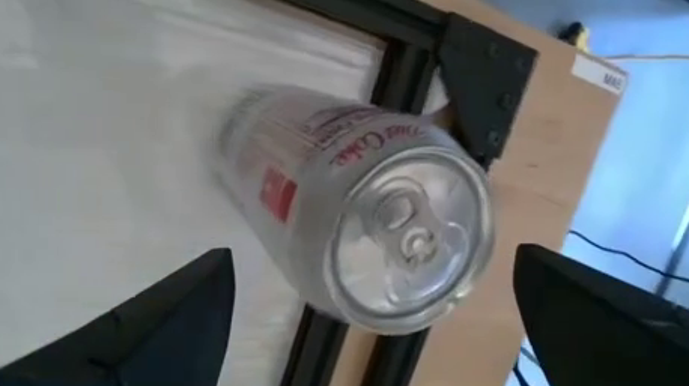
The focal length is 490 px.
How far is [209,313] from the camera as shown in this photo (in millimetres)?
88

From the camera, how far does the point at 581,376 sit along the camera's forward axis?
81mm

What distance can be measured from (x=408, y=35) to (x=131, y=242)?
163 mm

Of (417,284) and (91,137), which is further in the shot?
(91,137)

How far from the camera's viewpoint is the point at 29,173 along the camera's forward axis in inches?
7.95

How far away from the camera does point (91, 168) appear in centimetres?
21.1

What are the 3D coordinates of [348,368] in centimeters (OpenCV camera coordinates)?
(0.2, 10.7, 29.6)

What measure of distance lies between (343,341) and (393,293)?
0.561 feet

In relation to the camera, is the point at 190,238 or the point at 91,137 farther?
the point at 190,238

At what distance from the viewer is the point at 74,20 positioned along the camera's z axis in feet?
0.636

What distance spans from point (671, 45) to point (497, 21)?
1649 millimetres

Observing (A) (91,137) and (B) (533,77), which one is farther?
(B) (533,77)

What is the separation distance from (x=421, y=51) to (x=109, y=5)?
0.141 m

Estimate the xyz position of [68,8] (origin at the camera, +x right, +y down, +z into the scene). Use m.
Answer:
(-0.111, -0.074, 0.192)

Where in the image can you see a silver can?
(358, 226)

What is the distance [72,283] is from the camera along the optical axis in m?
0.221

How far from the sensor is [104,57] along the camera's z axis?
20.1 cm

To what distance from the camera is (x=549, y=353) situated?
90 millimetres
